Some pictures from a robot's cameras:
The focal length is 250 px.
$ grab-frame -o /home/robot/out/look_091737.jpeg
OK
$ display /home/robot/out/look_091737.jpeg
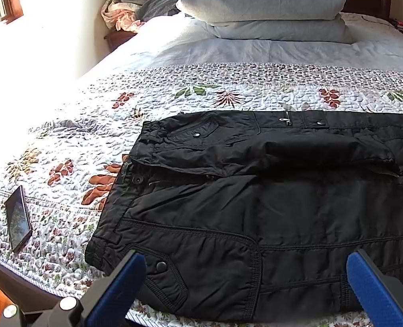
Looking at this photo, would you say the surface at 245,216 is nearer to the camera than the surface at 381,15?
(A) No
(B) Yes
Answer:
B
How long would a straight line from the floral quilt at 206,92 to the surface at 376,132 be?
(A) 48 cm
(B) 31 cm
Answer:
A
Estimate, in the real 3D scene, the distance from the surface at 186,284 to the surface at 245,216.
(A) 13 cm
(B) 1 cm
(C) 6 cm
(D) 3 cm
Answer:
A
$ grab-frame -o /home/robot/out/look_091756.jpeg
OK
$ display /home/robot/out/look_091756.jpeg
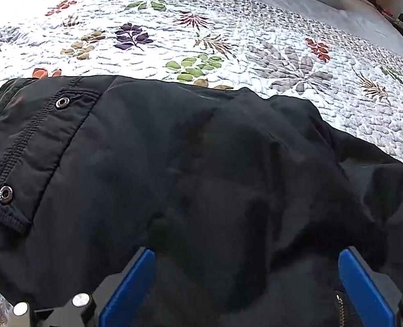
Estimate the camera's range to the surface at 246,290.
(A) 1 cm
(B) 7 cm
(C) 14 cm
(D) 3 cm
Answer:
C
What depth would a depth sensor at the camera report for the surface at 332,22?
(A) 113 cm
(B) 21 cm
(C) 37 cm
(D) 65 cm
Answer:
D
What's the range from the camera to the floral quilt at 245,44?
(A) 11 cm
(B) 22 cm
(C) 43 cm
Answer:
C
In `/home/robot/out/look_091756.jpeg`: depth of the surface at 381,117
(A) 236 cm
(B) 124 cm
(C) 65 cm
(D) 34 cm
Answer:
D
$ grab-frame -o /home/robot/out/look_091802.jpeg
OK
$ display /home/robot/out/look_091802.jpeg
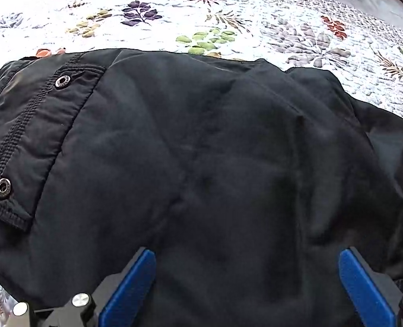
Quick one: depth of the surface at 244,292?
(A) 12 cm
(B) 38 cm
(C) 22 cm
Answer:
A
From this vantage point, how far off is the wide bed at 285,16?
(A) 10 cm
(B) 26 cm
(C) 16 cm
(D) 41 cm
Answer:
D
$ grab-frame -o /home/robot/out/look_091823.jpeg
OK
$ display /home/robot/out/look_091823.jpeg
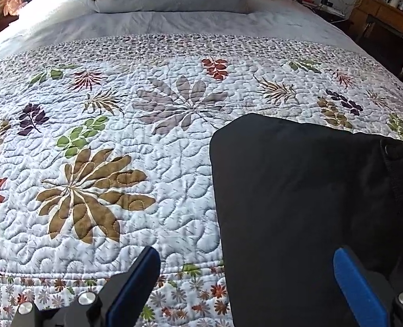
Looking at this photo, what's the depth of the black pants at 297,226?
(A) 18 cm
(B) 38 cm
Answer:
A
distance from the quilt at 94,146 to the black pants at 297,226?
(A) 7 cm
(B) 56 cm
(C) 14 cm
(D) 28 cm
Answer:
D
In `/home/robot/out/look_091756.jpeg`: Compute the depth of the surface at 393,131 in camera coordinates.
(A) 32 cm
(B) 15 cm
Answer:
A
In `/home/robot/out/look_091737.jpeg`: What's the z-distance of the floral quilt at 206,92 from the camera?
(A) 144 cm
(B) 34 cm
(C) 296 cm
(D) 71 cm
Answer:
D
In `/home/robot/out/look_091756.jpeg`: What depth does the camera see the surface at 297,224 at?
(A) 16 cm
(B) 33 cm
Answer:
A
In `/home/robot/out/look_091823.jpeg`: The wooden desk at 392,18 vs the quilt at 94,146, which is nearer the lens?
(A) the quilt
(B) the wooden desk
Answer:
A
